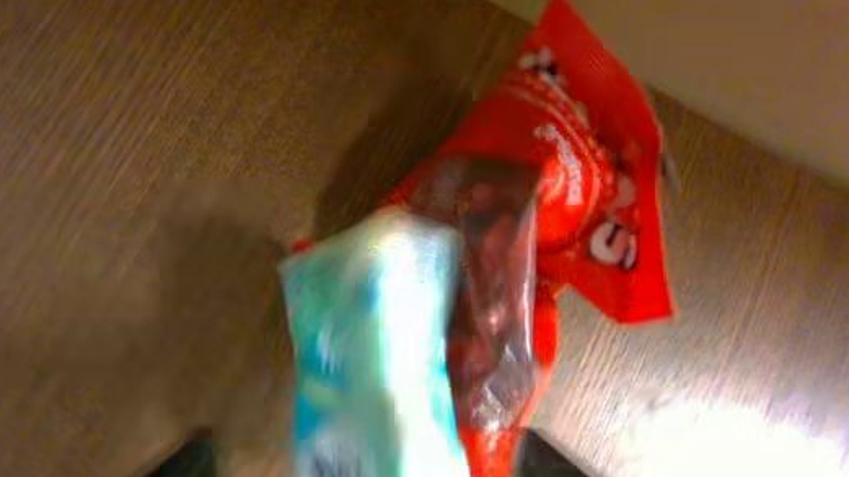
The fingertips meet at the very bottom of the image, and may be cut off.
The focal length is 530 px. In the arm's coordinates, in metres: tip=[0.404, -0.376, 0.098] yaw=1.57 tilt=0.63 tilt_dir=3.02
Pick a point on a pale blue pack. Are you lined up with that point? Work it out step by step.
Pale blue pack: at (372, 376)
Spot straight below the gripper: (349, 427)
Offset right in the image ≈ 0.006 m
Offset up in the image ≈ 0.013 m
Image right, in the arm's axes = (cos(yaw), sin(yaw)) = (cos(1.57), sin(1.57)) = (0.001, 1.000)
Image up, in the arm's axes = (-sin(yaw), cos(yaw)) = (-1.000, 0.001)
Move = offset right × image right + offset up × image up = 0.006 × (0.001, 1.000) + 0.013 × (-1.000, 0.001) = (-0.013, 0.006) m
Target = tip + move = (0.404, -0.376) + (-0.013, 0.006) = (0.391, -0.370) m
Length of the move = √((-0.013)² + 0.006²) = 0.014 m
Lined up (within 0.02 m)? 0.014 < 0.02, so yes
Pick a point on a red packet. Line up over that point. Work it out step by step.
Red packet: at (572, 215)
Spot straight below the gripper: (349, 427)
Offset right in the image ≈ 0.071 m
Offset up in the image ≈ 0.063 m
Image right, in the arm's axes = (cos(yaw), sin(yaw)) = (cos(1.57), sin(1.57)) = (0.001, 1.000)
Image up, in the arm's axes = (-sin(yaw), cos(yaw)) = (-1.000, 0.001)
Move = offset right × image right + offset up × image up = 0.071 × (0.001, 1.000) + 0.063 × (-1.000, 0.001) = (-0.063, 0.071) m
Target = tip + move = (0.404, -0.376) + (-0.063, 0.071) = (0.341, -0.305) m
Length of the move = √((-0.063)² + 0.071²) = 0.095 m
Already lined up (within 0.02 m)? 0.095 ≥ 0.02, so no
